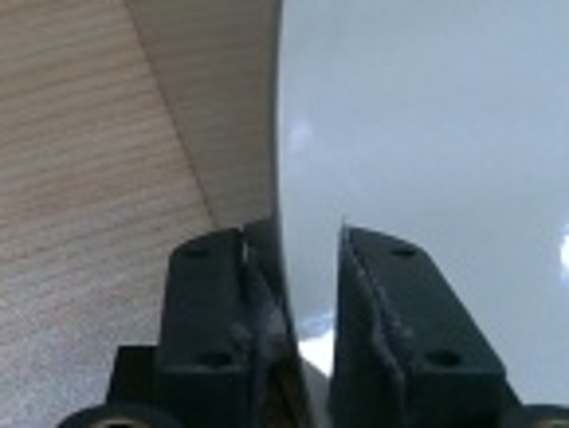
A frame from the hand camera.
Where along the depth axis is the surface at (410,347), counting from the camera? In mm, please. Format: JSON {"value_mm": 75}
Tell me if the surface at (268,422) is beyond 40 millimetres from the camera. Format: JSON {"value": true}
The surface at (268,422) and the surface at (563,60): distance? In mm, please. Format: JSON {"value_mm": 91}
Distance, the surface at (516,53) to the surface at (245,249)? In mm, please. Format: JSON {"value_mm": 76}
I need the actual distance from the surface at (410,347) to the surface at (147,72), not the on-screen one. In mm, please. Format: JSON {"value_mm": 81}
